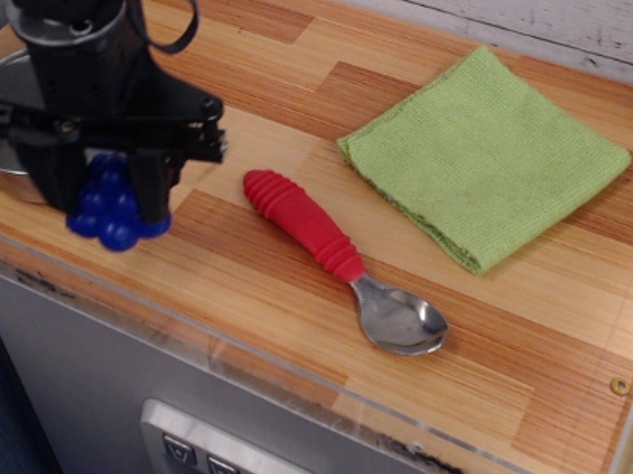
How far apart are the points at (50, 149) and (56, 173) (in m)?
0.016
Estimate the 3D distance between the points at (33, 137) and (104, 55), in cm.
5.9
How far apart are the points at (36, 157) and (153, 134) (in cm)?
4.9
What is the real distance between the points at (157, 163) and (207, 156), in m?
0.020
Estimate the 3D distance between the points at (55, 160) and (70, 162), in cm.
1.8
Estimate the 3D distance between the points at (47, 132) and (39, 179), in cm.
2.4
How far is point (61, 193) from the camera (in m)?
0.396
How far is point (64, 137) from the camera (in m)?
0.378
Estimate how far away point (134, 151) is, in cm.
36.8
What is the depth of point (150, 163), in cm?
36.8
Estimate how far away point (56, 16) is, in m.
0.318
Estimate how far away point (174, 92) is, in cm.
36.3
